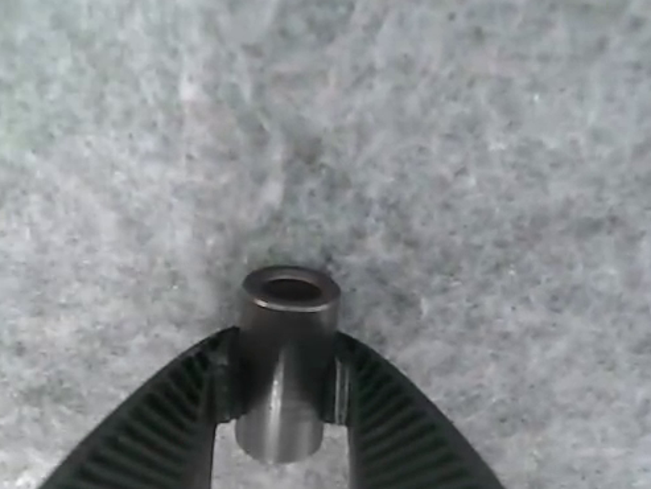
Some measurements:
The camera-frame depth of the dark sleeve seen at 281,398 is 11 cm.
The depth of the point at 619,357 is 13 cm.
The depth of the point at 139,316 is 13 cm.
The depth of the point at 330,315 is 11 cm.
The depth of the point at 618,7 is 10 cm.
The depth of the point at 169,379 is 11 cm.
